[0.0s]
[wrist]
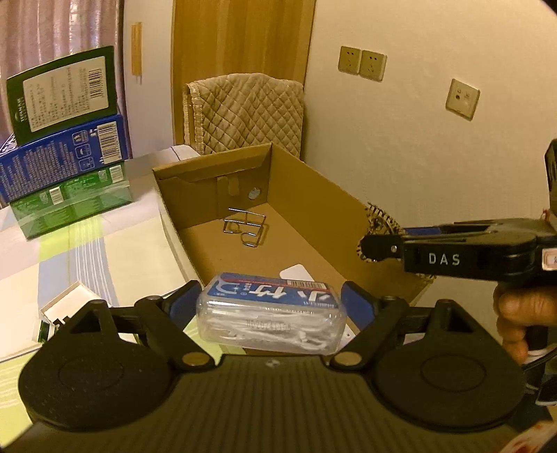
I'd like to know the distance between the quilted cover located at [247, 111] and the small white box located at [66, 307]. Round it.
26 inches

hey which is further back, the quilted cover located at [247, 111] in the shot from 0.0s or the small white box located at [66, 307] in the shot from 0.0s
the quilted cover

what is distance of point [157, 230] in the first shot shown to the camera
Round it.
17 inches

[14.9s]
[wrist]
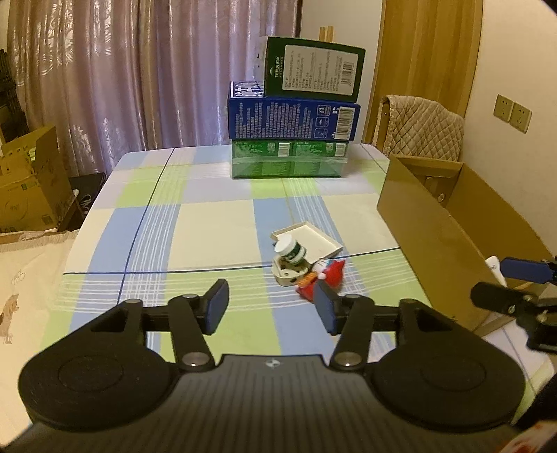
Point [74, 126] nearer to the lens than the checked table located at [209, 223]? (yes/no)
no

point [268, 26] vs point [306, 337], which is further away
point [268, 26]

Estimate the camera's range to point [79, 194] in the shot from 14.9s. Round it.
47 inches

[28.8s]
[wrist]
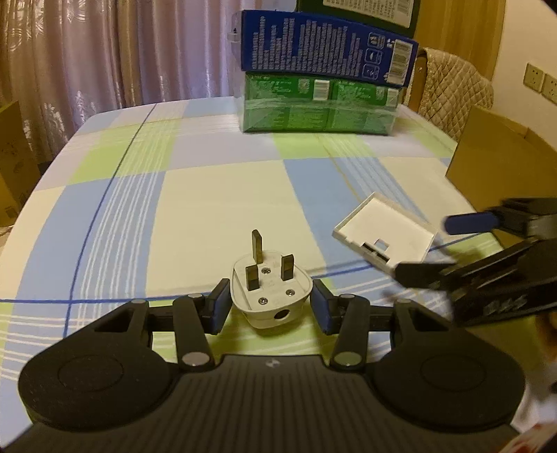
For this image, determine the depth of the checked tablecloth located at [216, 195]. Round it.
10 inches

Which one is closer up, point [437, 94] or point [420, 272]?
point [420, 272]

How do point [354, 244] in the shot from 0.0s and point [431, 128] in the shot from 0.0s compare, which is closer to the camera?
point [354, 244] in the shot from 0.0s

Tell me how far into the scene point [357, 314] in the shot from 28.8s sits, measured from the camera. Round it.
3 inches

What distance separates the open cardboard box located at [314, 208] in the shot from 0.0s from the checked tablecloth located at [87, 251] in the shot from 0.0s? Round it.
16 inches

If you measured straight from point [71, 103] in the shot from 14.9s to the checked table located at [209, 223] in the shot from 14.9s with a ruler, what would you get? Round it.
57 inches

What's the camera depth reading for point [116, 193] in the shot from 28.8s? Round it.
10 inches

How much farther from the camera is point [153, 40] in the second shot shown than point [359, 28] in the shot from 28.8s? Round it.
29 inches

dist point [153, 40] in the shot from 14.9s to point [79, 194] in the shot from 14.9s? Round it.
37 inches

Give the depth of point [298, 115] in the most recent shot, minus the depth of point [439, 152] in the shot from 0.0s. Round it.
-9 inches

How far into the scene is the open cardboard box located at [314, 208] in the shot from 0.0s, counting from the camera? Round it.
16 inches

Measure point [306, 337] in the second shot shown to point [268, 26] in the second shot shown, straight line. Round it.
60 inches

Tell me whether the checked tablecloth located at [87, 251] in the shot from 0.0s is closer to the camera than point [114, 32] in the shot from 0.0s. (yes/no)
yes

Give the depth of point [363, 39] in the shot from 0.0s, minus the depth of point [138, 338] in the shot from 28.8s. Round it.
22 inches

